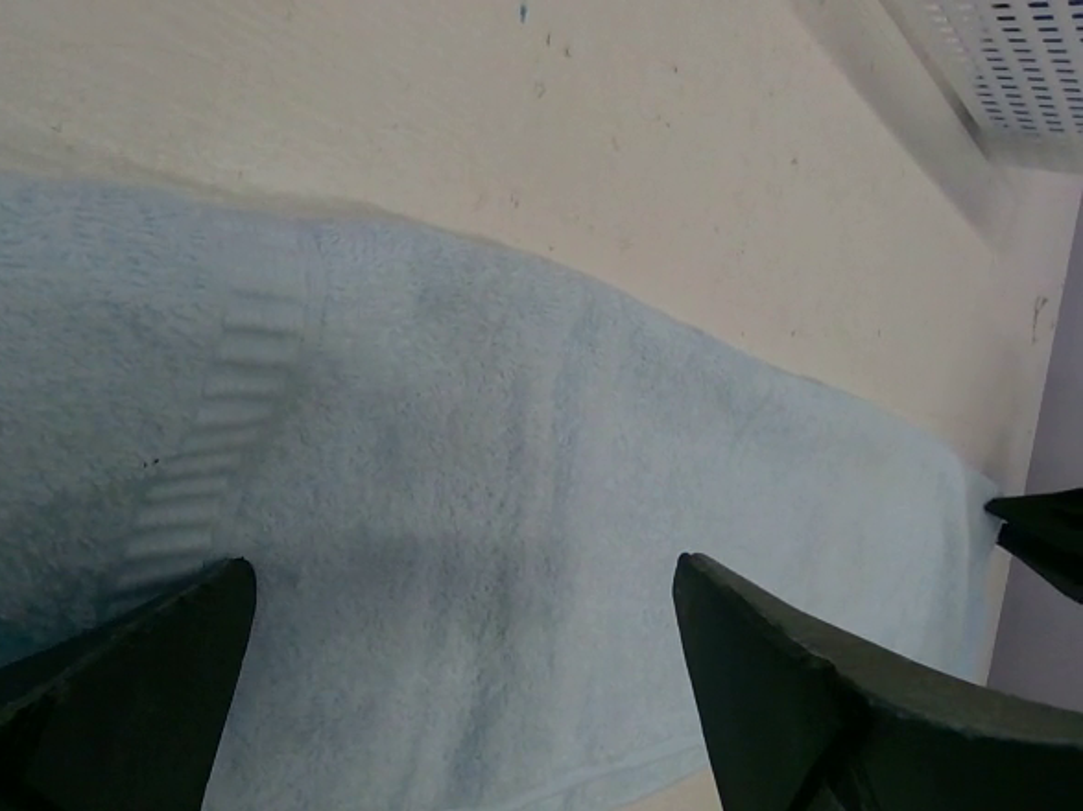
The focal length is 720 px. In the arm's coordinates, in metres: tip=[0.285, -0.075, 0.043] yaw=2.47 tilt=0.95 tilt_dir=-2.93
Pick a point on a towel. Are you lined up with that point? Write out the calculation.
Towel: at (462, 452)
Going straight down, the gripper lands at: (378, 533)
Error right in the image ≈ 0.026 m
Error up in the image ≈ 0.018 m
Image right, in the arm's axes = (cos(yaw), sin(yaw)) = (cos(2.47), sin(2.47)) = (-0.783, 0.622)
Image up, in the arm's axes = (-sin(yaw), cos(yaw)) = (-0.622, -0.783)
Move = error right × image right + error up × image up = 0.026 × (-0.783, 0.622) + 0.018 × (-0.622, -0.783) = (-0.032, 0.002) m
Goal = tip + move = (0.285, -0.075) + (-0.032, 0.002) = (0.253, -0.073) m
Distance to move = √((-0.032)² + 0.002²) = 0.032 m
Lined up (within 0.02 m)? 0.032 ≥ 0.02, so no
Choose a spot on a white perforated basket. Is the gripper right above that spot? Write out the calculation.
White perforated basket: at (1006, 56)
Going straight down, the gripper lands at: (378, 533)
Error right in the image ≈ 0.329 m
Error up in the image ≈ 0.180 m
Image right, in the arm's axes = (cos(yaw), sin(yaw)) = (cos(2.47), sin(2.47)) = (-0.783, 0.622)
Image up, in the arm's axes = (-sin(yaw), cos(yaw)) = (-0.622, -0.783)
Move = error right × image right + error up × image up = 0.329 × (-0.783, 0.622) + 0.180 × (-0.622, -0.783) = (-0.370, 0.064) m
Goal = tip + move = (0.285, -0.075) + (-0.370, 0.064) = (-0.085, -0.011) m
Distance to move = √((-0.370)² + 0.064²) = 0.375 m
Lined up (within 0.02 m)? 0.375 ≥ 0.02, so no
